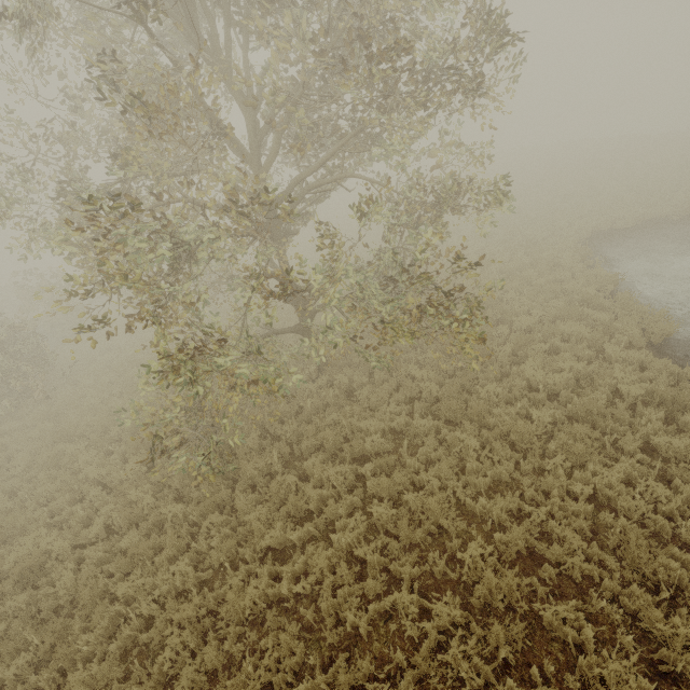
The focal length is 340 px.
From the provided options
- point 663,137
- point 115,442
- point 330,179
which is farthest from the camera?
point 663,137

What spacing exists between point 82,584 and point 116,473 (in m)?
3.03

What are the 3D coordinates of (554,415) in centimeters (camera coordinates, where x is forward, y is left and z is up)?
(790, -480, -162)

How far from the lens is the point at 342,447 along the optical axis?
8805 mm

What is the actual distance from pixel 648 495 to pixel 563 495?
127 cm

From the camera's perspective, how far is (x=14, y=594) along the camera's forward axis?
23.7 feet

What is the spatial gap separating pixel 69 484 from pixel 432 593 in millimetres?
10063

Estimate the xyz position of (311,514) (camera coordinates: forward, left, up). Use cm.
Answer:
(740, 73, -364)

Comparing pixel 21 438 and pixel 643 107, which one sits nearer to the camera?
pixel 21 438

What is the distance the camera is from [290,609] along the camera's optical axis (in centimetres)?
594

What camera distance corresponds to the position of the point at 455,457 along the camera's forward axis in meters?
7.67

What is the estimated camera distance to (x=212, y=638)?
224 inches

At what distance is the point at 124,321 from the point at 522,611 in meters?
23.8

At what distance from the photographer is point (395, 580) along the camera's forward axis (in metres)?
5.94

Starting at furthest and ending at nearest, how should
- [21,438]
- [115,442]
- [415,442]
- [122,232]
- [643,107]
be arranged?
[643,107], [21,438], [115,442], [415,442], [122,232]

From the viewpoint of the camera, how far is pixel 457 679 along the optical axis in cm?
472

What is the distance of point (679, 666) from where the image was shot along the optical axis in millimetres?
4047

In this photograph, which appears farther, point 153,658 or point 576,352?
point 576,352

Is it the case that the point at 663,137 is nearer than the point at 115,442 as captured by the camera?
No

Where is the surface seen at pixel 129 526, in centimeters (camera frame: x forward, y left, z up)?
(810, 505, -427)

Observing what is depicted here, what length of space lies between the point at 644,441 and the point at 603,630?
3.86 m

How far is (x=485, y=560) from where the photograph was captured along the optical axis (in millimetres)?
5871
